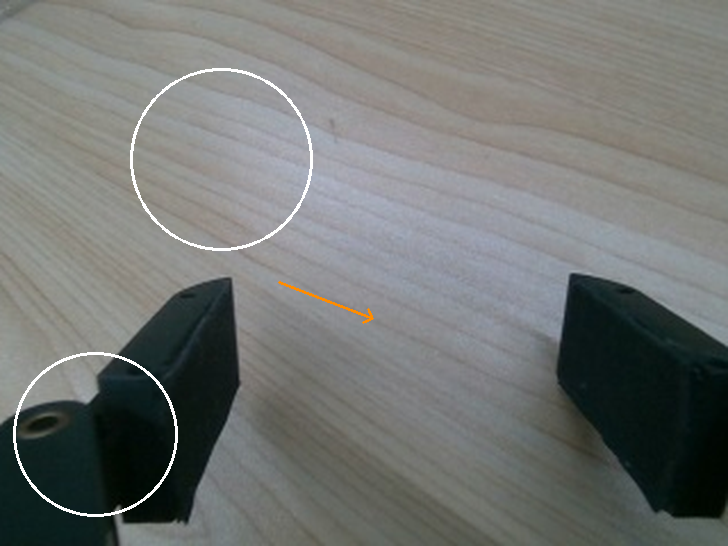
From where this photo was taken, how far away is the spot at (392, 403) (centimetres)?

11cm.

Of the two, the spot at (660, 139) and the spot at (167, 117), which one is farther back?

The spot at (167, 117).

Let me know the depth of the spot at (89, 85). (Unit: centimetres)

17cm.

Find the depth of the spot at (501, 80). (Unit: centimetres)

15cm.

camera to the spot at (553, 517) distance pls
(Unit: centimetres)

10cm.

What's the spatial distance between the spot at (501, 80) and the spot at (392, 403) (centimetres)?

10cm.

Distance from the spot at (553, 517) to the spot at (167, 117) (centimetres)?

15cm.

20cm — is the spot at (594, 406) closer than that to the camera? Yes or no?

Yes.

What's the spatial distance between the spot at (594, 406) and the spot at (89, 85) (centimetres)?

18cm.

